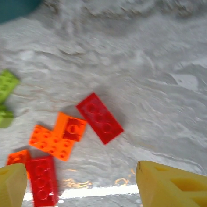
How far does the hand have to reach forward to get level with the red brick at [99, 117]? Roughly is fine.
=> 12 cm
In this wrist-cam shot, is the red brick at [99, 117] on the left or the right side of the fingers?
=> right
